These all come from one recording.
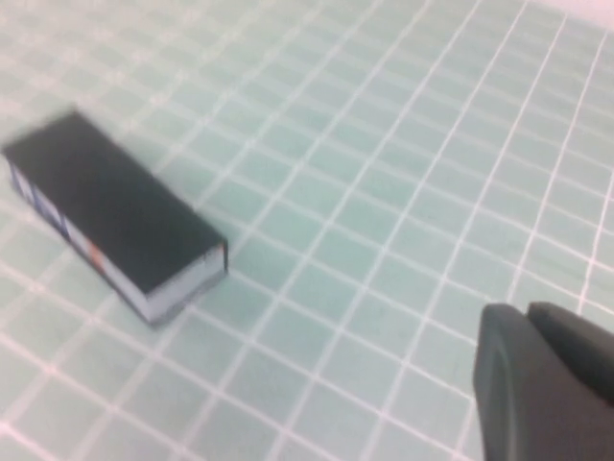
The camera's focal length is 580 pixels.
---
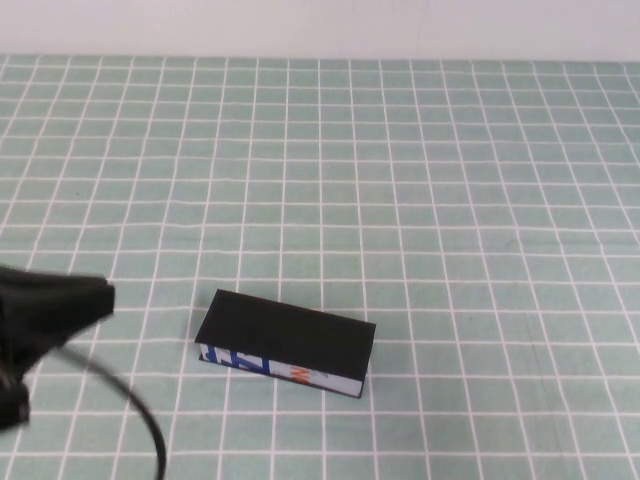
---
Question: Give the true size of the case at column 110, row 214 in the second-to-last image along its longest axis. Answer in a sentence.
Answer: The actual length of the case at column 110, row 214 in the second-to-last image is close to 0.178 m.

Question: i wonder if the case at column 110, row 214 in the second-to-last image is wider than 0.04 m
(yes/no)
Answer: yes

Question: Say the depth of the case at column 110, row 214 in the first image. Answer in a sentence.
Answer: The distance from the camera to the case at column 110, row 214 in the first image is 0.395 m.

